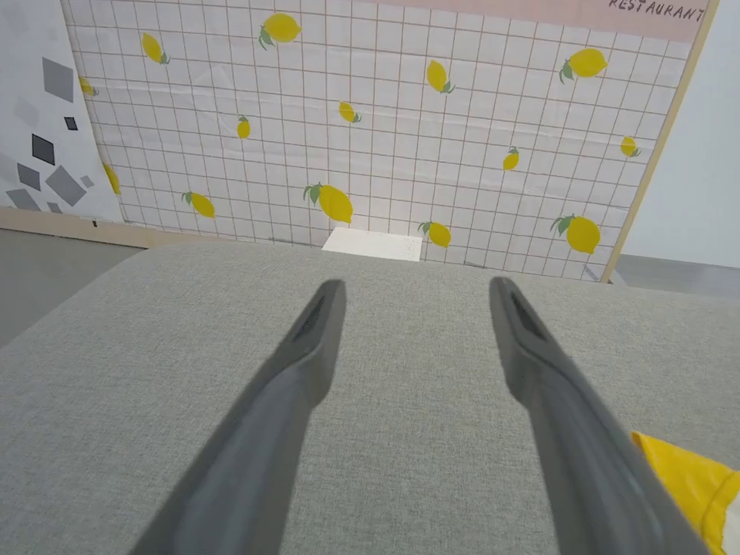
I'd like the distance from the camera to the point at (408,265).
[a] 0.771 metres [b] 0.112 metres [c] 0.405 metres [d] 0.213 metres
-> [c] 0.405 metres
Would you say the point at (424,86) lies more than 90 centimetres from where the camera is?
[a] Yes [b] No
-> [b] No
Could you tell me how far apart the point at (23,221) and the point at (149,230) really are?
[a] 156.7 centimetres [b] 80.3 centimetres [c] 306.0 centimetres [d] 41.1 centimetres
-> [d] 41.1 centimetres
